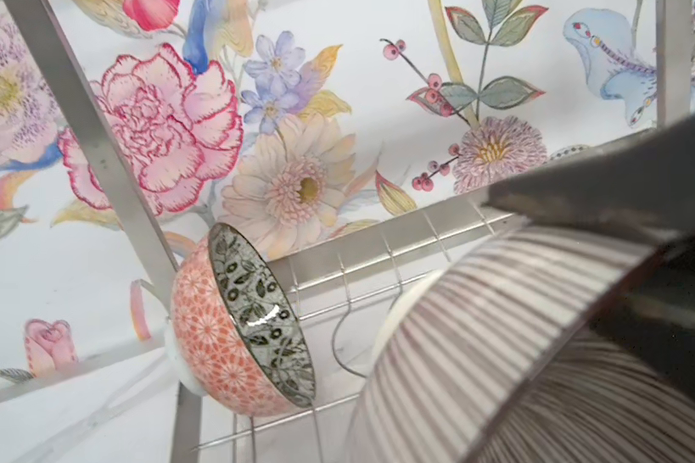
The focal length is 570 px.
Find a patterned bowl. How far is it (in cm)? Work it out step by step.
Position in the image: (222, 339)
Edges: (190, 254), (284, 412)
Apparent size = √((284 - 190)² + (412 - 254)²) = 184 px
True size ≈ 9.5 cm
Depth = focal length × true size / apparent size = 570 × 9.5 / 184 = 29.4 cm
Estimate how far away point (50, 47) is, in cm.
31.9
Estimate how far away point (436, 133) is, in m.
0.512
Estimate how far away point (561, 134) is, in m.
0.531
